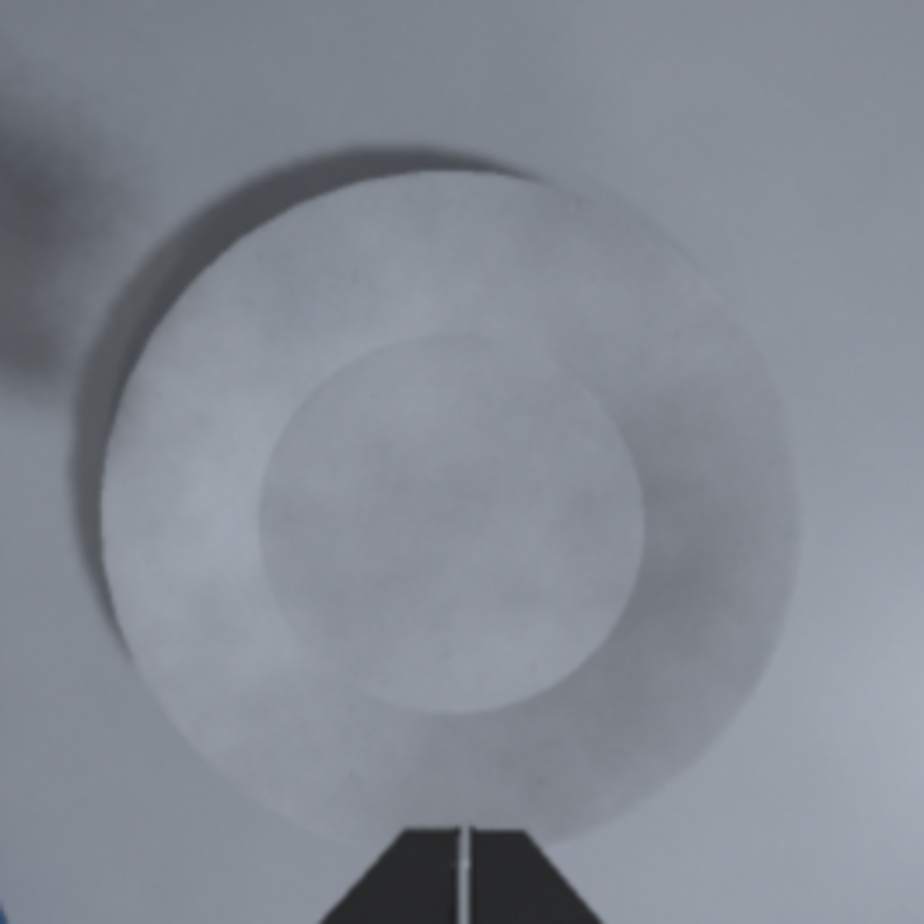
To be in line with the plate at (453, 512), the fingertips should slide 0.4 centimetres left.
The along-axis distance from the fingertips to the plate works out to 11.9 centimetres.
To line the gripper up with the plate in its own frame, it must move 3.2 centimetres up.
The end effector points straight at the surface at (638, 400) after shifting 4.4 centimetres right and 6.2 centimetres up.
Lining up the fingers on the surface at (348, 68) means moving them 3.2 centimetres left and 15.3 centimetres up.
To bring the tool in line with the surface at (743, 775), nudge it right.
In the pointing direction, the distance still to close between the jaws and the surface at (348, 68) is 12.1 centimetres.
